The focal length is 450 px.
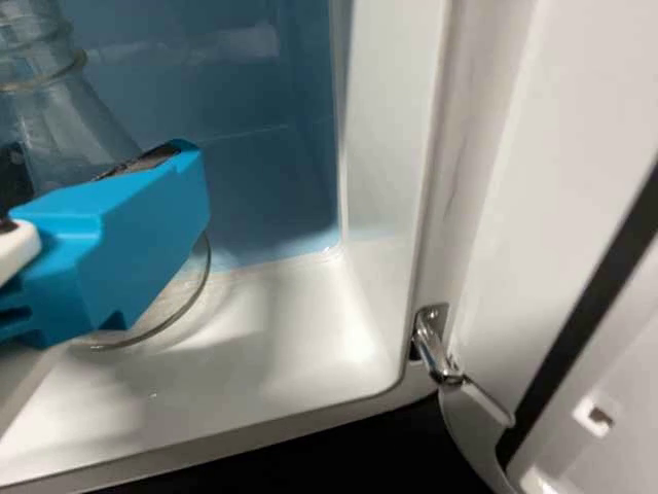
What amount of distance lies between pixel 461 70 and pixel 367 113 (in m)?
0.055

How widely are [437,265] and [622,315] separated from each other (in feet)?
0.170

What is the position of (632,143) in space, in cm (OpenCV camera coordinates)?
(5.2, -1.7, 7.6)

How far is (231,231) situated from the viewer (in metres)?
0.258

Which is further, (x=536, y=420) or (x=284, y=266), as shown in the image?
(x=284, y=266)

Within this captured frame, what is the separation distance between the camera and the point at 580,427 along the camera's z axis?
0.384 ft

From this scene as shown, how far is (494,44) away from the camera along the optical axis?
0.293 feet

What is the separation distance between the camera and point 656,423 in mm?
104

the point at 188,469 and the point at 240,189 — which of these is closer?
the point at 188,469

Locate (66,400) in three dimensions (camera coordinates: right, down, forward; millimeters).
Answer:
(-109, 65, 191)

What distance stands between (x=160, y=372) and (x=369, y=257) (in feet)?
0.344

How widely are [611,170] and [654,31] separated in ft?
0.077

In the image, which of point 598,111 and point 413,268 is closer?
point 598,111

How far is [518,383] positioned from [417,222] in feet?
0.182

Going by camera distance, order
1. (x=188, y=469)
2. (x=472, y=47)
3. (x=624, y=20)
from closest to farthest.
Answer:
(x=624, y=20) < (x=472, y=47) < (x=188, y=469)

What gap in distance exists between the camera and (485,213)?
11.2 centimetres

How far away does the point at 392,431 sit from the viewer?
0.204m

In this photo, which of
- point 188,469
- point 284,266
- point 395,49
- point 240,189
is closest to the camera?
point 395,49

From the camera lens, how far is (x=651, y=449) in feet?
0.356

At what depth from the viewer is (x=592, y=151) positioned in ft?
0.270

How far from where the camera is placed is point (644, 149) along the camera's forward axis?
0.075 meters

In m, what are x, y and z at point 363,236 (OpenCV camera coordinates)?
(0.016, -0.005, 0.189)
